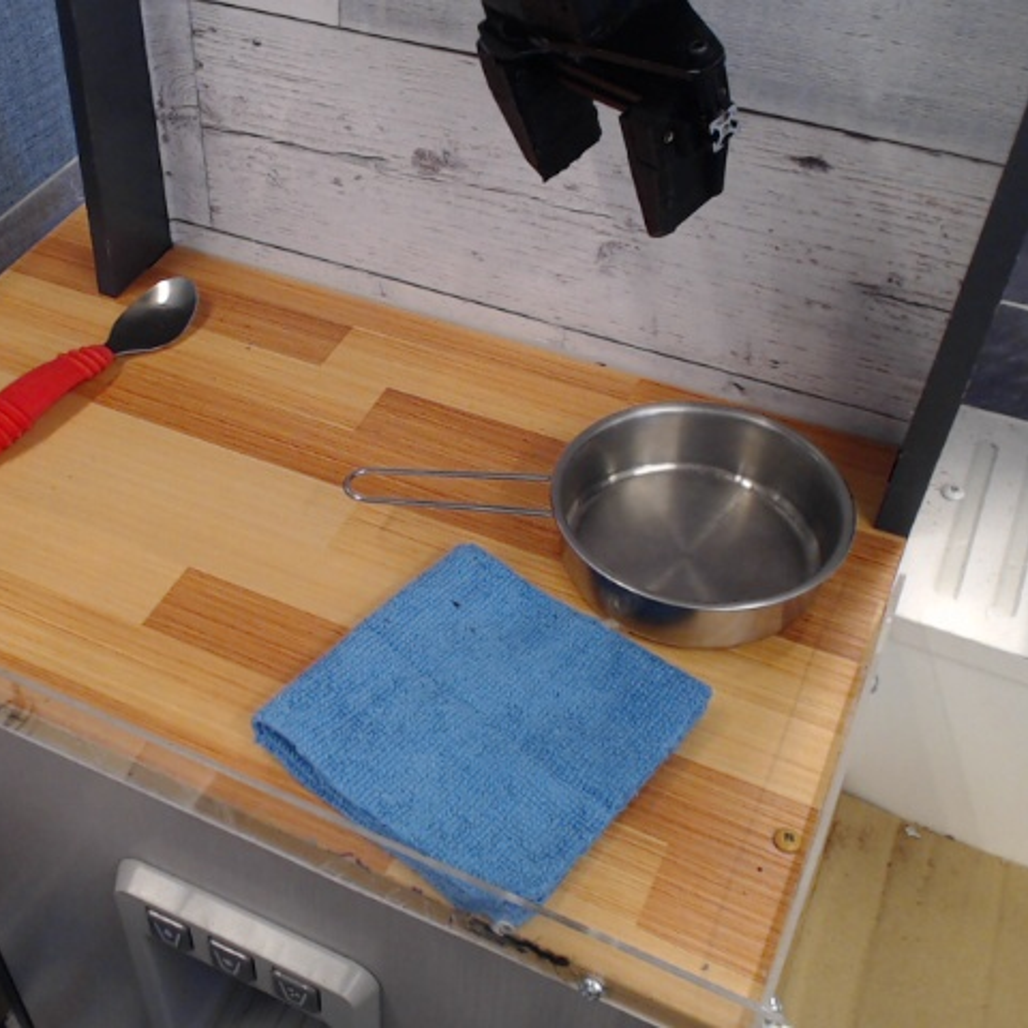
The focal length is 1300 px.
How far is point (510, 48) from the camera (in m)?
0.410
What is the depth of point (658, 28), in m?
0.361
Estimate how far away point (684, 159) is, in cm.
37.7
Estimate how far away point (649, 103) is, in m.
0.367
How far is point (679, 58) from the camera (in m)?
0.351
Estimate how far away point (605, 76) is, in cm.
38.7
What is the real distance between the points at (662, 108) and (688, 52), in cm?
1.7
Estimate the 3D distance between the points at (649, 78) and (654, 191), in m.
0.032
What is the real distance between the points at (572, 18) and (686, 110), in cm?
4.1
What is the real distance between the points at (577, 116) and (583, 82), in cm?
4.2
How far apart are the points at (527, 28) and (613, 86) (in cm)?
3.1
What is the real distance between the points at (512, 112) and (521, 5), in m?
0.049
